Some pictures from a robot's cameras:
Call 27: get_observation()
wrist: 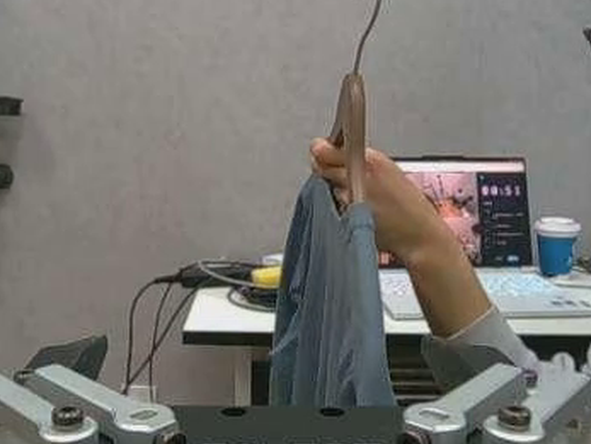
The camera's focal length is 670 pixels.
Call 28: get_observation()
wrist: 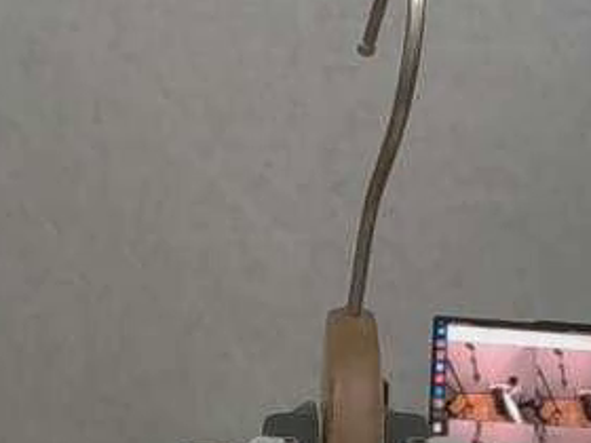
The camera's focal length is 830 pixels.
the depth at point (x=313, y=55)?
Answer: About 1.17 m from the camera.
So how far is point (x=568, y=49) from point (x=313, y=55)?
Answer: About 0.35 m apart.
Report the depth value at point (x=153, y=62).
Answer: I'd say 1.19 m.
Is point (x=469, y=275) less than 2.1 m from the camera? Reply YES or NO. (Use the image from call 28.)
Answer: YES
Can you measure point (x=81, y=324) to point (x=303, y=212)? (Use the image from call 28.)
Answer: Just about 0.36 m.
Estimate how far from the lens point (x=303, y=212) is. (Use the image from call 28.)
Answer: Roughly 1.19 m from the viewpoint.
